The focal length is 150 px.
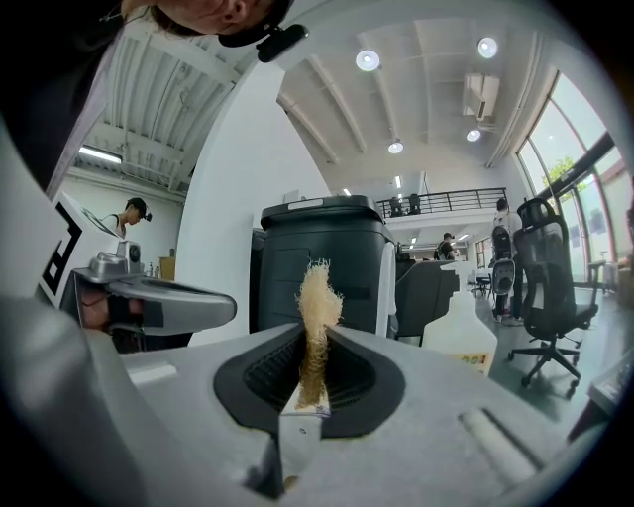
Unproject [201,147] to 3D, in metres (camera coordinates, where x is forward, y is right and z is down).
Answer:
(1.519, -1.565, -1.425)

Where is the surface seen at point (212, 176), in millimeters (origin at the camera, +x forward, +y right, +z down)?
(431, -358, -256)

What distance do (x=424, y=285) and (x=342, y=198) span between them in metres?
0.591

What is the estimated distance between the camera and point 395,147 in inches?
164.56

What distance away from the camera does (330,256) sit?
1.656 ft

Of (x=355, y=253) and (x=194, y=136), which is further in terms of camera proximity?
(x=194, y=136)

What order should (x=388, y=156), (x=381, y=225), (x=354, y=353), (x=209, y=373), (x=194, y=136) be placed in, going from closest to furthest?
(x=209, y=373), (x=354, y=353), (x=381, y=225), (x=194, y=136), (x=388, y=156)

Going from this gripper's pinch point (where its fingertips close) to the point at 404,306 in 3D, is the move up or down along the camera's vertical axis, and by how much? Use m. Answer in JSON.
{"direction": "down", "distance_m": 0.231}

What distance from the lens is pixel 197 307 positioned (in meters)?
0.080

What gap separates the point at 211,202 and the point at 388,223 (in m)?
5.479

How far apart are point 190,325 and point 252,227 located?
1.796 ft

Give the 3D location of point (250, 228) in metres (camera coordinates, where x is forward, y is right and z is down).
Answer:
(0.570, -0.261, -0.088)

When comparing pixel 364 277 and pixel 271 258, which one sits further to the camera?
pixel 271 258

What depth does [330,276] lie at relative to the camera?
0.494 m

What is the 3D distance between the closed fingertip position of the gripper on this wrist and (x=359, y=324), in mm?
419

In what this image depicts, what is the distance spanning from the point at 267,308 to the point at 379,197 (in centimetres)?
612.4

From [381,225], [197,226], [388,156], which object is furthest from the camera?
[388,156]

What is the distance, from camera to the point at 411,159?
446.4 cm

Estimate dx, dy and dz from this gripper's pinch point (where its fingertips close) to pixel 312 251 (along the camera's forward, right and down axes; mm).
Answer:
(422, -2, -50)

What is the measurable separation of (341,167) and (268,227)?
20.353ft

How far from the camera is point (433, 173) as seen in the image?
4.259m

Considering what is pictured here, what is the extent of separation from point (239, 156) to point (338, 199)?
448 mm

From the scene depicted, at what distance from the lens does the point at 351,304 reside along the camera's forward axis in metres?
0.464

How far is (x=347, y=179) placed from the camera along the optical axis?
5.720 m

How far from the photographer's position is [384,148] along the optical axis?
4575 mm

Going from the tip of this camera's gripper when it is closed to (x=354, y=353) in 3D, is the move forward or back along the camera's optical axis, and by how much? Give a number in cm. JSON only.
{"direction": "back", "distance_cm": 4.2}
